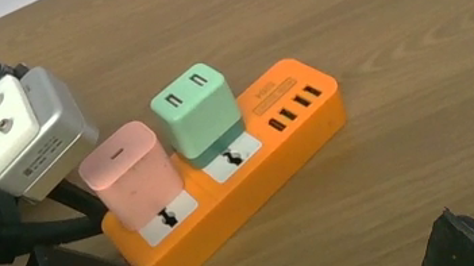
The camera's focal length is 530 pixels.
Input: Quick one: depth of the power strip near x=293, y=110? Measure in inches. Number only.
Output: 12.2
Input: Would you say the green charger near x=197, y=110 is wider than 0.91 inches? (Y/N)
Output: Y
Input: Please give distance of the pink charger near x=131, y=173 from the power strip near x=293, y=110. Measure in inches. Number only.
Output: 4.0
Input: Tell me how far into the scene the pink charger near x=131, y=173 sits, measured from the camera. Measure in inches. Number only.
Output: 10.8
